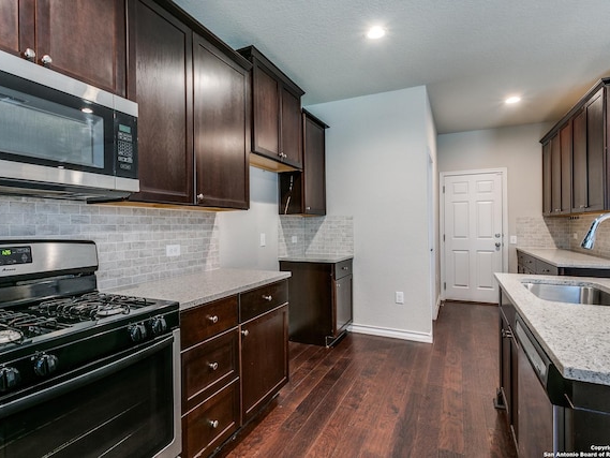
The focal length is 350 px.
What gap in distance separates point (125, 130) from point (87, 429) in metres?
1.18

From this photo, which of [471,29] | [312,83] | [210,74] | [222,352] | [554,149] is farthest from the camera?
[554,149]

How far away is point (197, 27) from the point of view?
1.99 meters

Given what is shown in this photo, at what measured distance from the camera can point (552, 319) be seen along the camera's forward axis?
1226mm

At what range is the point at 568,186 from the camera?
380 cm

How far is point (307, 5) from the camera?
2186 millimetres

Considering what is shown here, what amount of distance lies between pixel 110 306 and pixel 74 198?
61 centimetres

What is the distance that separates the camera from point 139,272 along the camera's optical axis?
6.54 ft

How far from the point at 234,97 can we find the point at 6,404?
6.63ft

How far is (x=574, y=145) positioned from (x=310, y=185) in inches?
107

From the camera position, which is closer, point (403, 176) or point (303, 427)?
point (303, 427)

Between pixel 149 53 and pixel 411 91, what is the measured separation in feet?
8.99

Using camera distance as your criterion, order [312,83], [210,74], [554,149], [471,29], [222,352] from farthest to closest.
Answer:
[554,149], [312,83], [471,29], [210,74], [222,352]

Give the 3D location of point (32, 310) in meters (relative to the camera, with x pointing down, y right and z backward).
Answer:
(0.33, -1.09, -1.34)

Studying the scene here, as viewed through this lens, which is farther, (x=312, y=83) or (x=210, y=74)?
(x=312, y=83)

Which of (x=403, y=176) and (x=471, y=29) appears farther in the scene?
(x=403, y=176)

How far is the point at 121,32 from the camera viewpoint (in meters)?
1.57

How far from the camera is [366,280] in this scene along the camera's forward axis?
388 centimetres

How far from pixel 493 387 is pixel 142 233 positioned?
2.68 meters

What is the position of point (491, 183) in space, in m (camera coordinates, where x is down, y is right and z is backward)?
(-0.67, 2.77, -5.25)

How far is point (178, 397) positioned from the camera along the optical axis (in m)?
1.48

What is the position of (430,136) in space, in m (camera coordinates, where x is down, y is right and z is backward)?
(-1.10, 1.49, -4.19)

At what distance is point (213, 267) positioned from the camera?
2623 millimetres
